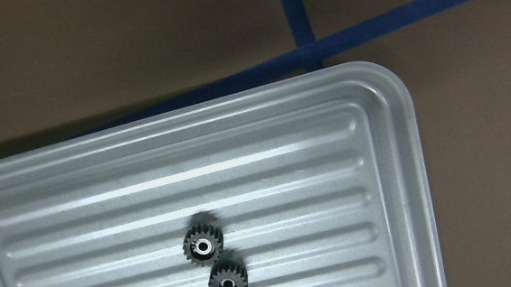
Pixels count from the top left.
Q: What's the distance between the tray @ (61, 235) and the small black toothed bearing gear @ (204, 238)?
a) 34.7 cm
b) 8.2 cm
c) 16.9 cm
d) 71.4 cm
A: b) 8.2 cm
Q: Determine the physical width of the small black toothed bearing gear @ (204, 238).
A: 2.0 cm
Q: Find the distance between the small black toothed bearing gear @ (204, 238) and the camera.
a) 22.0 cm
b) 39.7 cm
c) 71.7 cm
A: a) 22.0 cm
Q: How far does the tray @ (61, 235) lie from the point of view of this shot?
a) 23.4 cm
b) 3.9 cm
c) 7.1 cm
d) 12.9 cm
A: a) 23.4 cm
